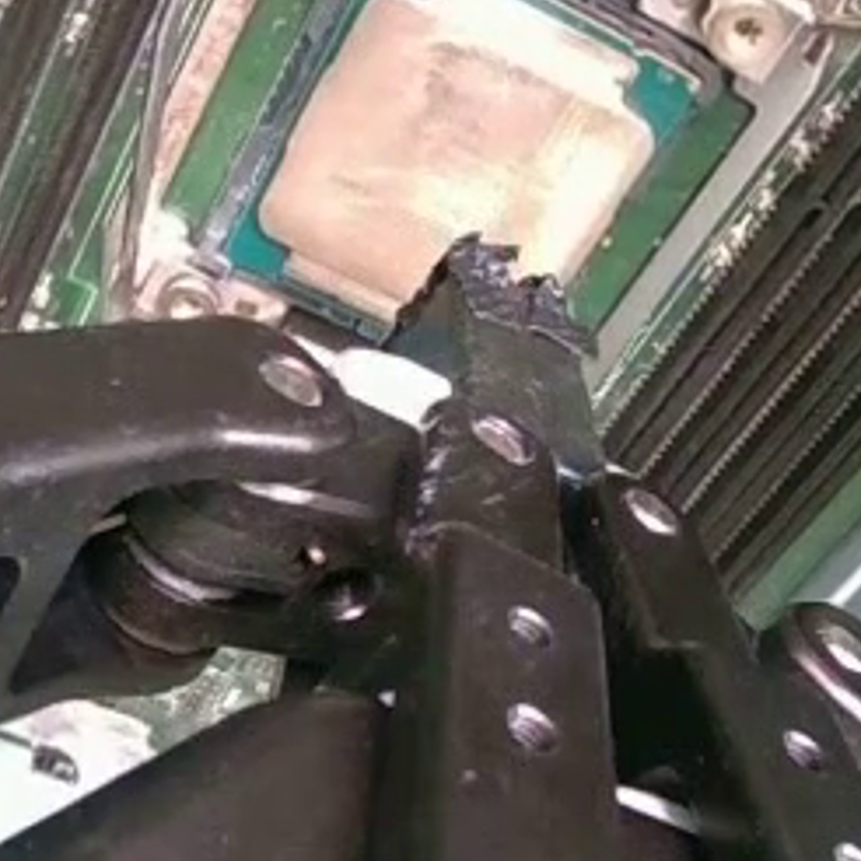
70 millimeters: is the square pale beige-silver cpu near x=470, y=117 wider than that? nope
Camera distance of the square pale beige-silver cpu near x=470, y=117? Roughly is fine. ~180 millimeters
